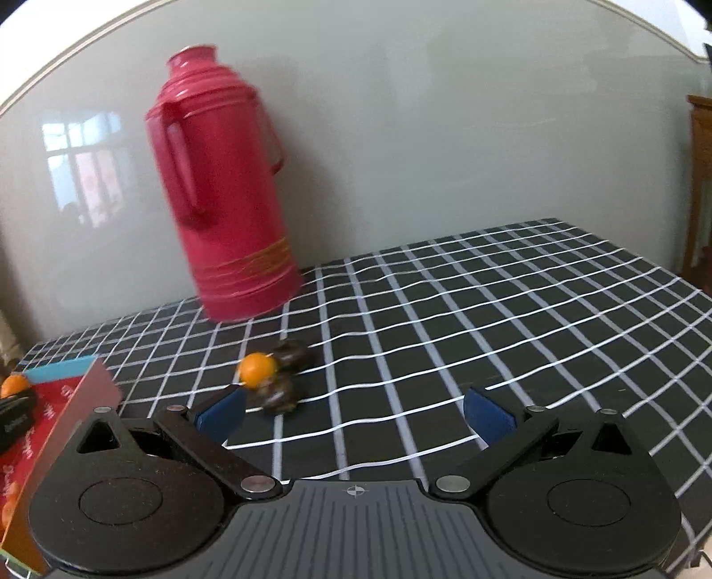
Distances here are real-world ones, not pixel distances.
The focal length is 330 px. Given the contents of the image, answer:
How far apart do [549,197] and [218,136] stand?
582 mm

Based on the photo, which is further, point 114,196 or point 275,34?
point 114,196

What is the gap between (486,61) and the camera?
421 mm

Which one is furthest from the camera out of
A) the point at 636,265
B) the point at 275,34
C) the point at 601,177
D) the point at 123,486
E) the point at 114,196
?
the point at 601,177

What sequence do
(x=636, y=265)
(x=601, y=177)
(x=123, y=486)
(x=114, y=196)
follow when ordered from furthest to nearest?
(x=601, y=177) > (x=114, y=196) > (x=636, y=265) > (x=123, y=486)

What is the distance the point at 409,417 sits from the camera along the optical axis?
225mm

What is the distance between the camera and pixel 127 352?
383 millimetres

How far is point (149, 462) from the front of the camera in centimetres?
5.6

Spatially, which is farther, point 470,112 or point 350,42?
point 470,112

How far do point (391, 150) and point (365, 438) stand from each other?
0.429m

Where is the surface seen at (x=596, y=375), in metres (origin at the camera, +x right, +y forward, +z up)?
(0.194, 0.209, -0.053)

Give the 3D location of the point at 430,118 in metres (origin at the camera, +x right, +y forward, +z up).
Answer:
(0.125, 0.461, 0.306)

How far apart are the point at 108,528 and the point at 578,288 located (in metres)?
0.422

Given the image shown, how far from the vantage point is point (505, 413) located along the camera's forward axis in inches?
3.60

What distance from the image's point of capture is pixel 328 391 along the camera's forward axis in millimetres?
265

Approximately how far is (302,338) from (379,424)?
14.8 cm

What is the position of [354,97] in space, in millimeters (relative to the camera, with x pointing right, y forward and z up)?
(2, 434, 321)

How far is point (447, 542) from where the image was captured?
0.137 ft

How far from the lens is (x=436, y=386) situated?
246 mm

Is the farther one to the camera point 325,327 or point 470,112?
point 470,112

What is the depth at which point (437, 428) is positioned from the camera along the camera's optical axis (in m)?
0.211

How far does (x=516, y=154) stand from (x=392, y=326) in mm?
426

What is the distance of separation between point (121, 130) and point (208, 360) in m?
0.414
